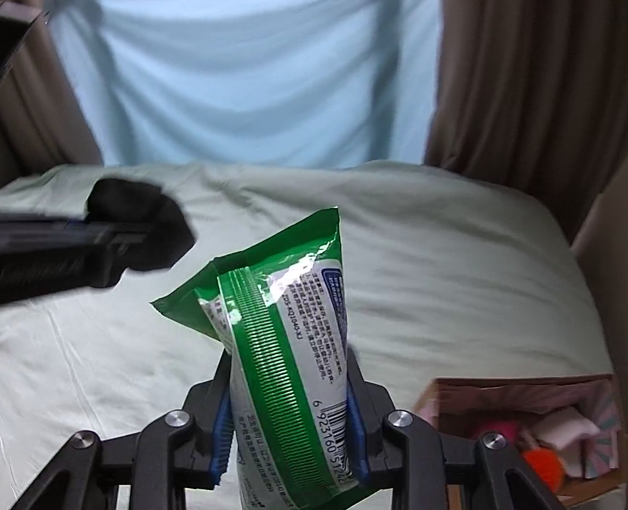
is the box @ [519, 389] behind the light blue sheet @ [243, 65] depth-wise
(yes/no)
no
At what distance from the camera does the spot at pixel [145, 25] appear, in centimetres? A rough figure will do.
71 centimetres
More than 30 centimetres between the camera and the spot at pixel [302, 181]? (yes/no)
yes
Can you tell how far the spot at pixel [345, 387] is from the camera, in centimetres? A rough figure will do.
9 centimetres
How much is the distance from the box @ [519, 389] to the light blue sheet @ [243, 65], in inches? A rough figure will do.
39 inches
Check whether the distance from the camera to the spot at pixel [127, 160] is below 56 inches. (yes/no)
yes
